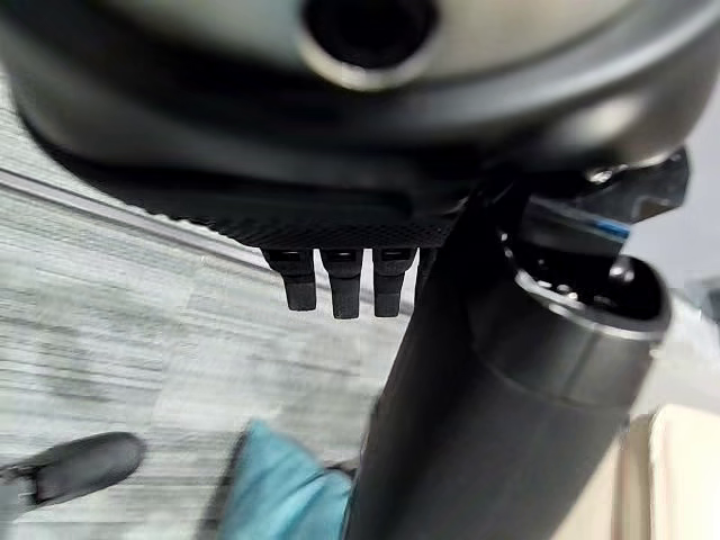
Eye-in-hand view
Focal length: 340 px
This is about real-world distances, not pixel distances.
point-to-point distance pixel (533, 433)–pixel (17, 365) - 685 millimetres
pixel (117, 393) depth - 535 millimetres
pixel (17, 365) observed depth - 478 millimetres
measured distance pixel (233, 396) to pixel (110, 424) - 176 millimetres
